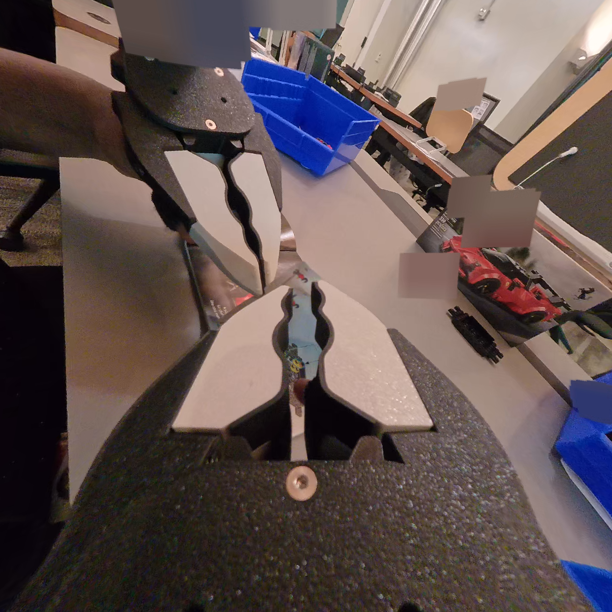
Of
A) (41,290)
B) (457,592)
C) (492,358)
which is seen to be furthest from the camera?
(492,358)

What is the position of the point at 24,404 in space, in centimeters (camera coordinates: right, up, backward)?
(-18.7, -6.5, -17.1)

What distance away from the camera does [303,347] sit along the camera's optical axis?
0.760 ft

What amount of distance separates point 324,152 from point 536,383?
0.505 metres

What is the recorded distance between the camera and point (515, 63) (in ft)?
11.878

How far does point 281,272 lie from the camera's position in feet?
0.927

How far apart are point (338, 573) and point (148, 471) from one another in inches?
1.67

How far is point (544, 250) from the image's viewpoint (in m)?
0.377

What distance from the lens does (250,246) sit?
170 mm

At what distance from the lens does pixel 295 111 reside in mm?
653

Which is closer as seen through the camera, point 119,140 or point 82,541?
point 82,541

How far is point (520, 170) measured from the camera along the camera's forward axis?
1.567 ft

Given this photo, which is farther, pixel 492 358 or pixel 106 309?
pixel 492 358

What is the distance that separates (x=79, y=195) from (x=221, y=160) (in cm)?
15.2

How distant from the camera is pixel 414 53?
466.7cm

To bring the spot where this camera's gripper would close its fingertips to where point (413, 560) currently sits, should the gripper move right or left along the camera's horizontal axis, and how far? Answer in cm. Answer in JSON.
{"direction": "right", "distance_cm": 1.8}

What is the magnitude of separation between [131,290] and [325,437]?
183 mm

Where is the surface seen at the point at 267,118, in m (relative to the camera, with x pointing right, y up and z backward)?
(-0.068, 0.334, -0.456)

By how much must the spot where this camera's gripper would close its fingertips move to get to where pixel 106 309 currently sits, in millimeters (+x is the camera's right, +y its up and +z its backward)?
(-137, -12, -34)

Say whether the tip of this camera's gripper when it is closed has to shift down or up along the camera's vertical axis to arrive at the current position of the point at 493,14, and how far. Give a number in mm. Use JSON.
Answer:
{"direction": "up", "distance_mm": 4239}

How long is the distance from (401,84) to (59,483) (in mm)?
6763

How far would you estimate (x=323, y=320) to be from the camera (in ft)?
0.333

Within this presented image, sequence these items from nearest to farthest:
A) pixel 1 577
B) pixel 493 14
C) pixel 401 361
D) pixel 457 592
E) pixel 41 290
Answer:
pixel 457 592 < pixel 401 361 < pixel 1 577 < pixel 41 290 < pixel 493 14

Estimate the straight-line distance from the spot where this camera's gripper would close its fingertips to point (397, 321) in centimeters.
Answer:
22.1

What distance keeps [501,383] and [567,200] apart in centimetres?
34.2

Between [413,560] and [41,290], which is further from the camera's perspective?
[41,290]

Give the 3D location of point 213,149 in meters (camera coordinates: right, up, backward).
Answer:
(-0.060, 0.101, -0.166)
